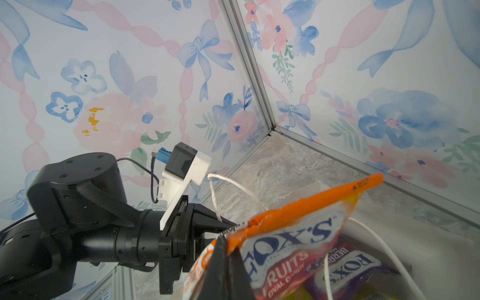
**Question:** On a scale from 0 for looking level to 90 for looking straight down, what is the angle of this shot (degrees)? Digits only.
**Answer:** 42

